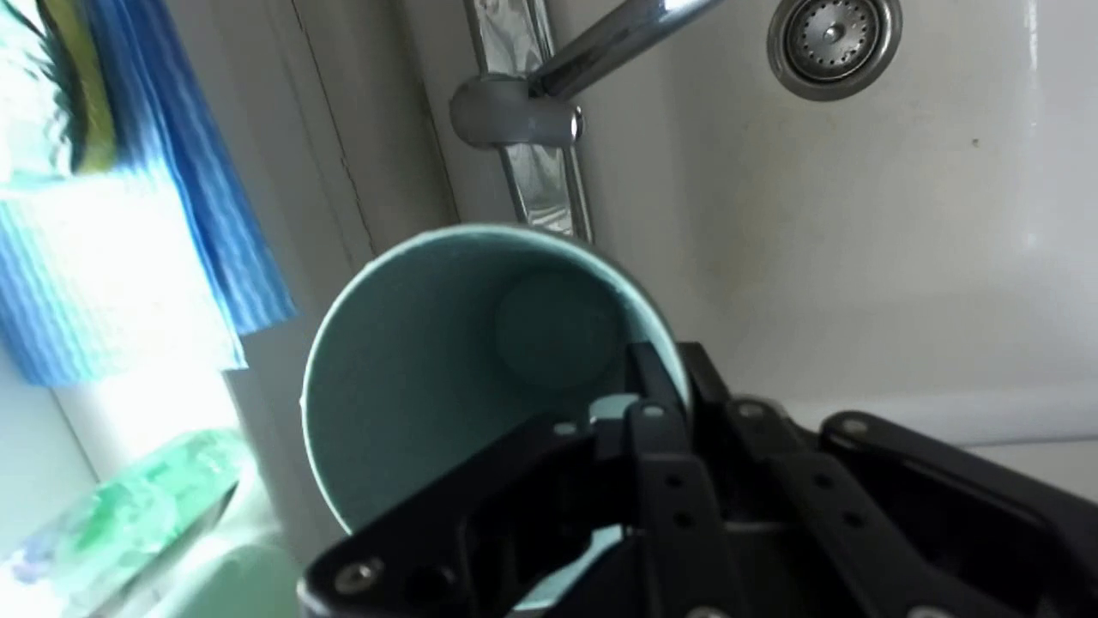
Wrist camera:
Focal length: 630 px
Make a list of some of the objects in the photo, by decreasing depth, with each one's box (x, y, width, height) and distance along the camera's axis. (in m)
white sink: [580, 0, 518, 443], 0.619 m
metal sink drain: [768, 0, 134, 100], 0.599 m
chrome faucet: [450, 0, 271, 148], 0.419 m
blue cloth: [0, 0, 295, 386], 0.280 m

